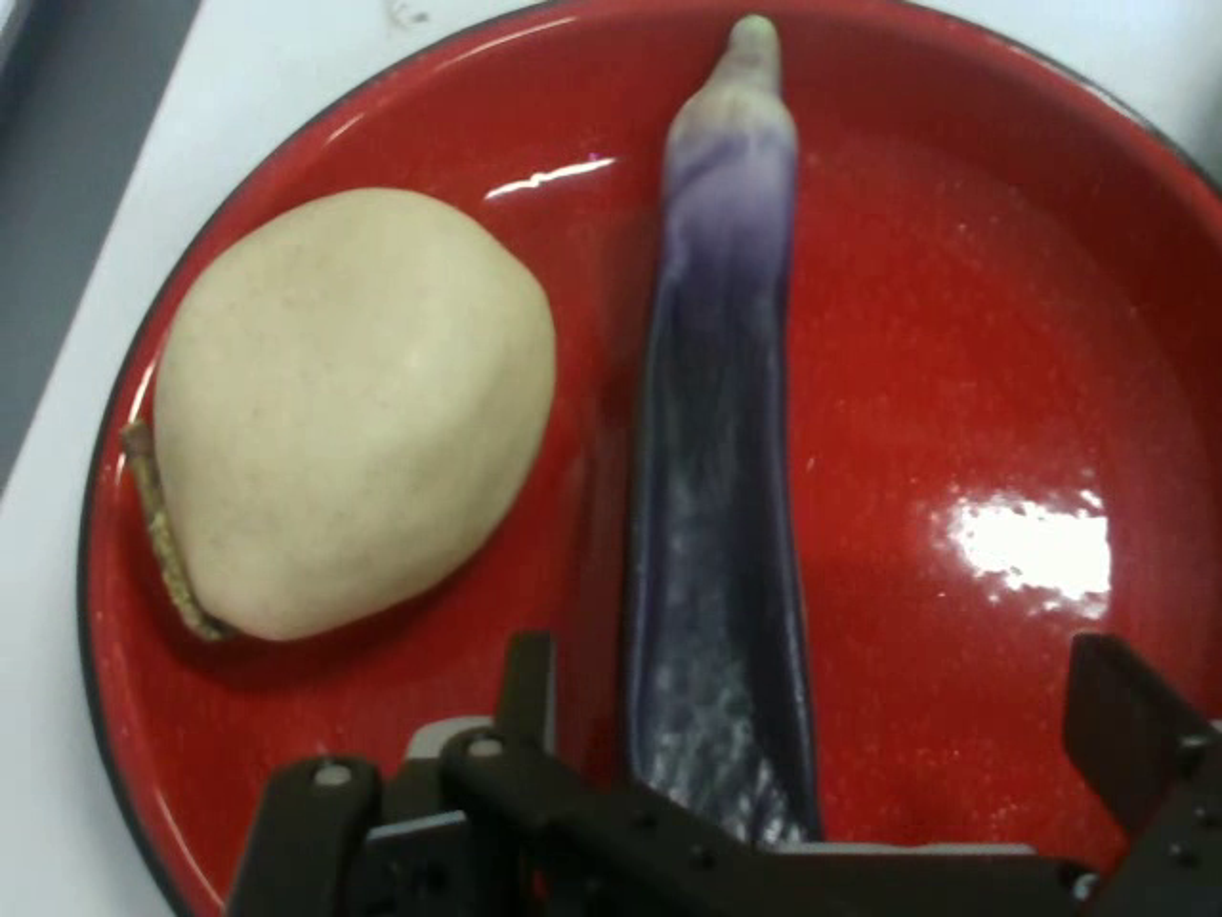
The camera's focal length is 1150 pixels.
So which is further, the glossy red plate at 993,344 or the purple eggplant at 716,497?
The glossy red plate.
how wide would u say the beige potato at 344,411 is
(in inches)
Approx. 3.3 inches.
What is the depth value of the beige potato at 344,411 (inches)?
Approx. 7.9 inches.
